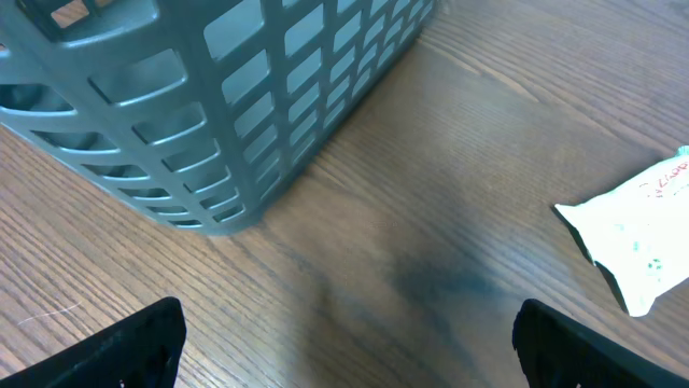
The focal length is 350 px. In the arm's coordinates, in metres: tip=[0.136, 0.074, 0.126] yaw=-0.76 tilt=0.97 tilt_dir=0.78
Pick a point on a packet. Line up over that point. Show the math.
Packet: at (630, 222)
Spot straight below the gripper: (333, 358)
Error right in the image ≈ 0.209 m
Error up in the image ≈ 0.089 m
Image right, in the arm's axes = (cos(yaw), sin(yaw)) = (cos(-0.76), sin(-0.76)) = (0.725, -0.689)
Image up, in the arm's axes = (-sin(yaw), cos(yaw)) = (0.689, 0.725)
Move = error right × image right + error up × image up = 0.209 × (0.725, -0.689) + 0.089 × (0.689, 0.725) = (0.213, -0.079) m
Goal = tip + move = (0.136, 0.074) + (0.213, -0.079) = (0.349, -0.005) m
Distance to move = √(0.213² + (-0.079)²) = 0.227 m
Lined up before moving (within 0.02 m)? 0.227 ≥ 0.02, so no
